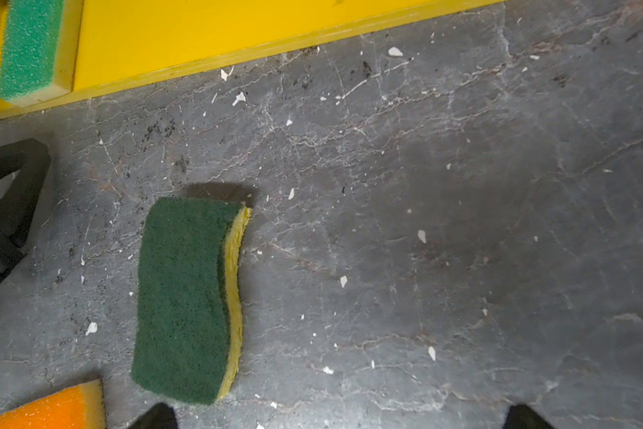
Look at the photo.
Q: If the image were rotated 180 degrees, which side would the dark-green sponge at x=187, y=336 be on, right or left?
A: right
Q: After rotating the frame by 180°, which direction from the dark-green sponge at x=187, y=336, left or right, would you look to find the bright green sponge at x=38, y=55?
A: right
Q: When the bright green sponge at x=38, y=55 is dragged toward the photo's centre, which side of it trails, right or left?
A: left
